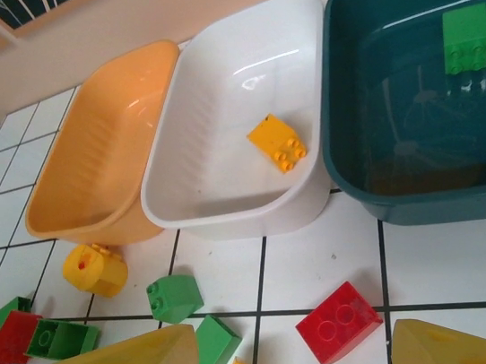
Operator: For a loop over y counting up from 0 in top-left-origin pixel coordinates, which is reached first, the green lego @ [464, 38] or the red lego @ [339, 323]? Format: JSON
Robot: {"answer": "the green lego"}
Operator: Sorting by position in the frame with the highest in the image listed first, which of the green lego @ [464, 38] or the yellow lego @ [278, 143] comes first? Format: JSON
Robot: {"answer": "the green lego"}
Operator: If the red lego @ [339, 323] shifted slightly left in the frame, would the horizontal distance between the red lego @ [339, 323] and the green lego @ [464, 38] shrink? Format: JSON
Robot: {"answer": "no"}
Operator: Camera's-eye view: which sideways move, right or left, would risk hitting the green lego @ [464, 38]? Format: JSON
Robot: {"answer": "right"}
